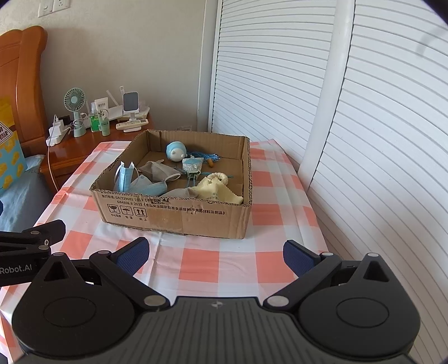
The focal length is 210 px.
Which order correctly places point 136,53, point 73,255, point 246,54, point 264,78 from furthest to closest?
point 136,53 → point 246,54 → point 264,78 → point 73,255

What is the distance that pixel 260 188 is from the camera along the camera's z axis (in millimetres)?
440

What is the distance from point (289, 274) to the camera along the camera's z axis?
0.285 m

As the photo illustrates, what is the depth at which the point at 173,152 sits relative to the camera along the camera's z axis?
45.2 centimetres

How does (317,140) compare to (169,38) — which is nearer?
(317,140)

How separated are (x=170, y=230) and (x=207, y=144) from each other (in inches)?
9.77

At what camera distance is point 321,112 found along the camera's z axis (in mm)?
394

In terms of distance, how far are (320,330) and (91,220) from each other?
15.85 inches

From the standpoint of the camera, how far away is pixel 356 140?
1.086 feet

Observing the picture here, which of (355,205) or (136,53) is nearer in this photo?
(355,205)

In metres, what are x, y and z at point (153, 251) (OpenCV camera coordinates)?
(-0.100, 0.090, 0.309)

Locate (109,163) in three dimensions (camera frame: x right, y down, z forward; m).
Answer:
(-0.281, -0.077, 0.486)

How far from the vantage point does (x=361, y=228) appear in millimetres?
356

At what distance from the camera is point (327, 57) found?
0.356m

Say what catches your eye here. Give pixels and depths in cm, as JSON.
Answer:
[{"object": "pale yellow cloth", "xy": [215, 190], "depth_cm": 36.5}, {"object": "shallow cardboard box", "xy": [173, 215], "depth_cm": 30.7}, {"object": "blue tassel", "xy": [207, 156], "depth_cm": 50.3}, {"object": "round blue plush toy", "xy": [175, 151], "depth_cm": 45.2}]

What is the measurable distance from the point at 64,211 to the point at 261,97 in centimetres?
66.6

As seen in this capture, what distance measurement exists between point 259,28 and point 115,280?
0.777m

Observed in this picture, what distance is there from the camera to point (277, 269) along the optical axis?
11.53 inches
